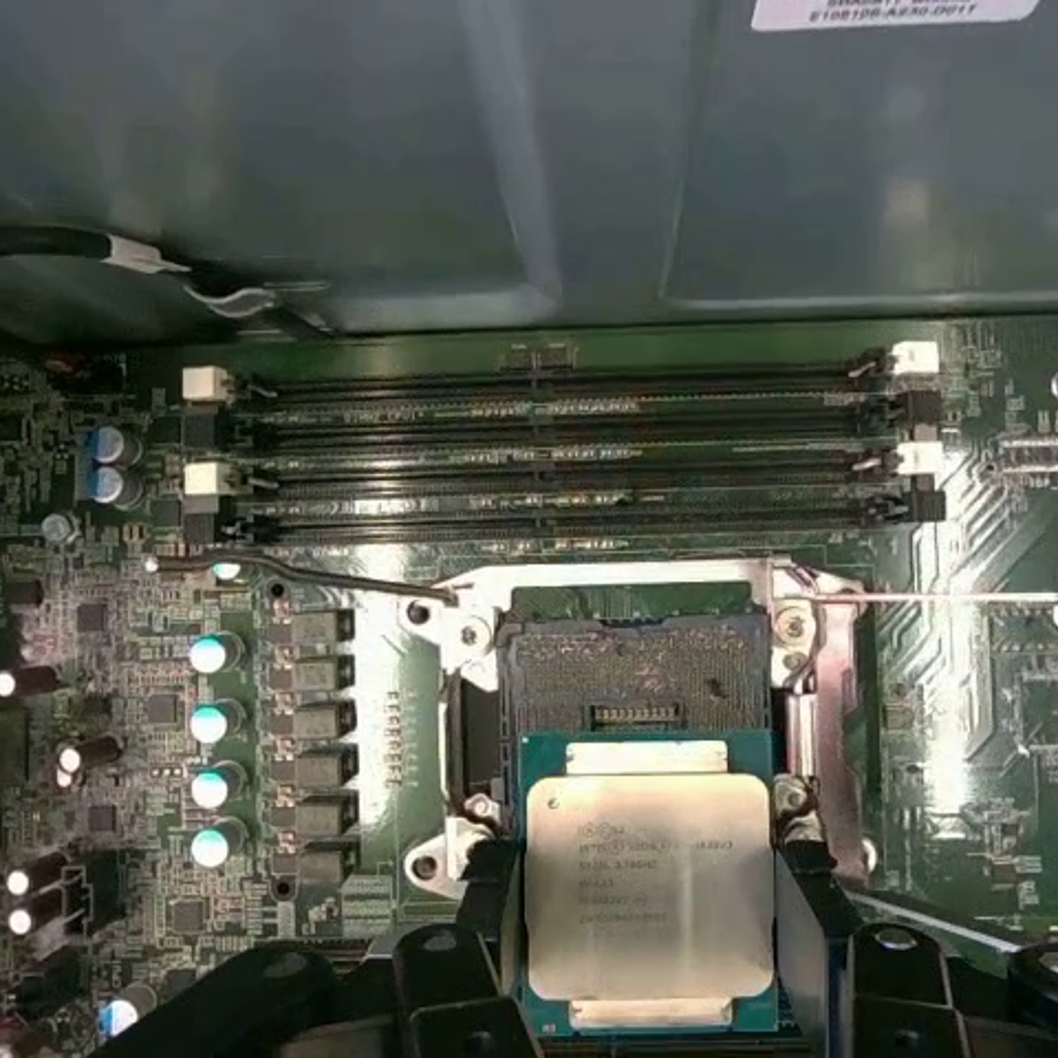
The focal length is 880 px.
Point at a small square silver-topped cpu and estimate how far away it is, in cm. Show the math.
Pixel: (649, 869)
Edge pixels: (649, 774), (649, 999)
Size in pixels = 999 - 774 = 225 px
Physical size ≈ 3.9 cm
Depth = focal length · physical size / size in pixels = 880 · 3.9 / 225 = 15.3 cm
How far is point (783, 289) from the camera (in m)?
0.18
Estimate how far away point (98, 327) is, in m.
0.18
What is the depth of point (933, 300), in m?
0.19
